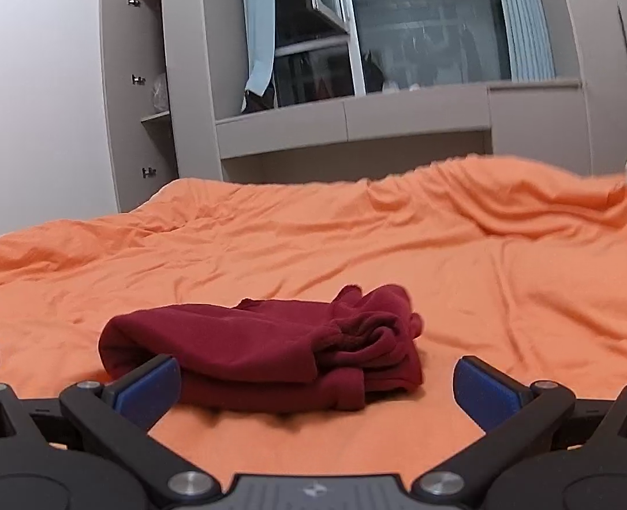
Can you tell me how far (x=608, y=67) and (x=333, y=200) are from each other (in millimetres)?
1541

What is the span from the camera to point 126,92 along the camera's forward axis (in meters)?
2.231

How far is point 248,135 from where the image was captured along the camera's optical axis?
7.054ft

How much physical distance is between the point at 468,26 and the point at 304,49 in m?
1.136

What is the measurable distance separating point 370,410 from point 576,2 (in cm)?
214.1

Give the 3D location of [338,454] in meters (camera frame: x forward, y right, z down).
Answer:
(0.237, 0.015, 0.119)

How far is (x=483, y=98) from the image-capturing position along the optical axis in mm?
1757

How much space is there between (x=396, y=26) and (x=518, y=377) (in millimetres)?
2853

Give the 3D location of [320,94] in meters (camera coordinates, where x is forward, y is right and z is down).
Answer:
(2.722, 0.043, -1.071)

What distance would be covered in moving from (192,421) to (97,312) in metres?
0.518

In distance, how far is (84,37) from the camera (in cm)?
188.9

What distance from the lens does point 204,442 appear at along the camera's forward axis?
0.254 metres

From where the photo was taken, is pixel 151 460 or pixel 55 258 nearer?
pixel 151 460

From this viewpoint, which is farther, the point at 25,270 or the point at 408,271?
the point at 25,270

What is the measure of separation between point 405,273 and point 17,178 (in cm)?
179.4

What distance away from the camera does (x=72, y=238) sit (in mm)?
1054

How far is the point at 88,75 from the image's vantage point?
1956mm

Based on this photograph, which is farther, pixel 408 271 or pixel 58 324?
pixel 408 271

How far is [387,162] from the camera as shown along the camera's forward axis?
2117mm

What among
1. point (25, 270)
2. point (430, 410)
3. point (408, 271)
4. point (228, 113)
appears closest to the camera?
point (430, 410)

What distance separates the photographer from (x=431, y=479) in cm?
5.7

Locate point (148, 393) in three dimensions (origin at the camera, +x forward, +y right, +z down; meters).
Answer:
(0.108, -0.046, 0.038)

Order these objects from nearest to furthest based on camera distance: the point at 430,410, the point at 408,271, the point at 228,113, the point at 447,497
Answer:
the point at 447,497 → the point at 430,410 → the point at 408,271 → the point at 228,113
